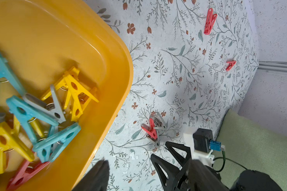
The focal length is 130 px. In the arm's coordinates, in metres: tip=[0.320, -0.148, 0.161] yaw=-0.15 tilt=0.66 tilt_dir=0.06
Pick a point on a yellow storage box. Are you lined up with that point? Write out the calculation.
Yellow storage box: at (114, 58)
Where the gripper would land if lowered straight down: (101, 107)
Offset right in the picture ≈ 0.029 m
Offset up in the picture ≈ 0.061 m
Picture right, in the arm's axes = (cos(yaw), sin(yaw)) = (cos(-0.15), sin(-0.15)) = (0.989, -0.149)
Picture up, in the arm's axes = (-sin(yaw), cos(yaw)) = (0.149, 0.989)
Move = offset right × picture right + offset up × picture up = 0.029 × (0.989, -0.149) + 0.061 × (0.149, 0.989) = (0.038, 0.056) m
New position = tip + move = (0.320, -0.148) + (0.038, 0.056) = (0.358, -0.092) m
Length of the move = √(0.038² + 0.056²) = 0.068 m
Lined up (within 0.02 m)? 0.068 ≥ 0.02, so no
